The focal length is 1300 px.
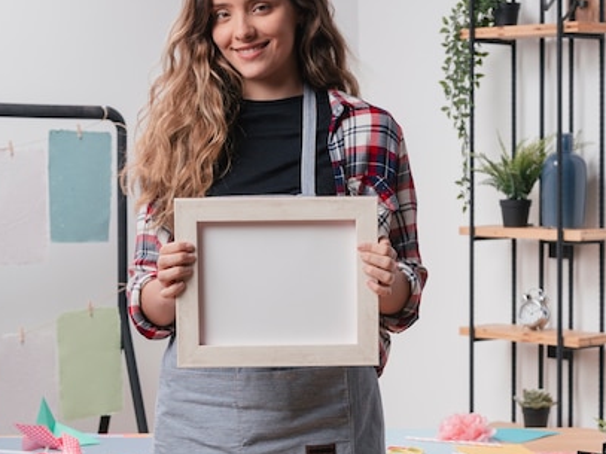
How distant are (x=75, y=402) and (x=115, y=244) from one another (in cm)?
66

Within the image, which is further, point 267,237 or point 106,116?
point 106,116

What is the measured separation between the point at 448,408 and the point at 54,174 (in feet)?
5.94

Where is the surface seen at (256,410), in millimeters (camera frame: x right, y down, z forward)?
(-67, 266, 1884)

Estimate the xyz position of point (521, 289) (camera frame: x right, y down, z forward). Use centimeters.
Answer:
(77, 22, 460)

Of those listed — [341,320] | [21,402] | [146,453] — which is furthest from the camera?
[21,402]

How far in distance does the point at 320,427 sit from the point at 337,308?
0.24 m

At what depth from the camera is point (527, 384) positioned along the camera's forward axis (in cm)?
459

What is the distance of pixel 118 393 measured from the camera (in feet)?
13.4

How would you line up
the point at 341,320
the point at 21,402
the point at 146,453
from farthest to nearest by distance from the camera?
the point at 21,402, the point at 146,453, the point at 341,320

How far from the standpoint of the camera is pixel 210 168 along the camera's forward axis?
6.31 feet

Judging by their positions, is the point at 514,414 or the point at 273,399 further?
the point at 514,414

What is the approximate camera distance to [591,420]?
4344 millimetres

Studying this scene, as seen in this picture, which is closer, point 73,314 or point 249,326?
point 249,326

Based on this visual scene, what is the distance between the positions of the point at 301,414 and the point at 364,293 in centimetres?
26

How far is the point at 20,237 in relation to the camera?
387cm

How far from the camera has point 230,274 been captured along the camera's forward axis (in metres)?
1.76

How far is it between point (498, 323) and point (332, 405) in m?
2.83

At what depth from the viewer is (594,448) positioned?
2843 millimetres

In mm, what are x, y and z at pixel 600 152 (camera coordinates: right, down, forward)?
(970, -243, 4240)

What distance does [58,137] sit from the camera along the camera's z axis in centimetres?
395

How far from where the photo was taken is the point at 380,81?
504 cm

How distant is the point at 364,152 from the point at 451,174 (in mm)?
2894
